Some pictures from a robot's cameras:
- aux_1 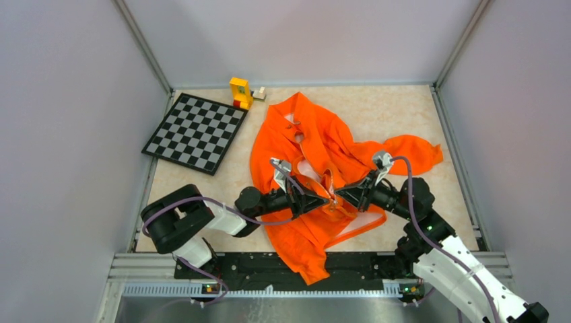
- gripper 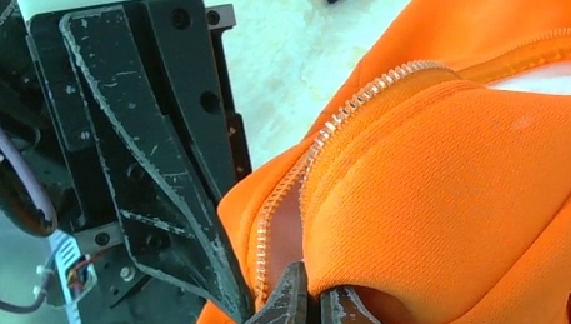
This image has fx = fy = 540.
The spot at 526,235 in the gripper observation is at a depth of 131 mm.
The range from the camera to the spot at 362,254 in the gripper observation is 118 mm.
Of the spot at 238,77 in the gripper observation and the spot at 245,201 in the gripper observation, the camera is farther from the spot at 238,77 in the gripper observation.
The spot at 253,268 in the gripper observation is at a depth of 159 mm.
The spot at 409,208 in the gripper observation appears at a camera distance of 124 mm.
